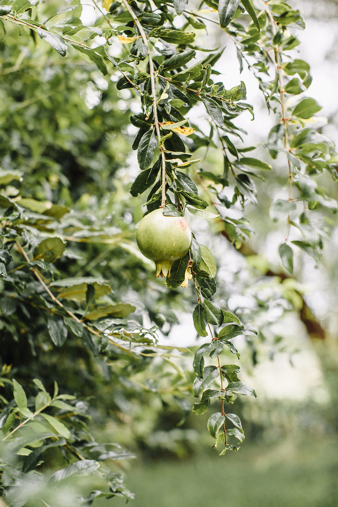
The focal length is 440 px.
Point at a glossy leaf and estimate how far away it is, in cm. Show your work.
Position in the image: (74, 470)
Opposite edges: (48, 480), (97, 462)
Apparent span = √((97 − 48)² + (480 − 462)²) = 52 px
Physical span ≈ 6.5 cm
Depth = focal length × physical span / apparent span = 440 × 6.5 / 52 = 55.0 cm
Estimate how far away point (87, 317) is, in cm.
72.2
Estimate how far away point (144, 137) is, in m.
0.571
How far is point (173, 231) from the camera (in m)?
0.509
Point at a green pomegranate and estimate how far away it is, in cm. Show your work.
Position in the image: (163, 239)
Opposite edges: (158, 209), (169, 276)
Apparent span = √((169 − 158)² + (276 − 209)²) = 68 px
Physical span ≈ 7.9 cm
Depth = focal length × physical span / apparent span = 440 × 7.9 / 68 = 51.1 cm
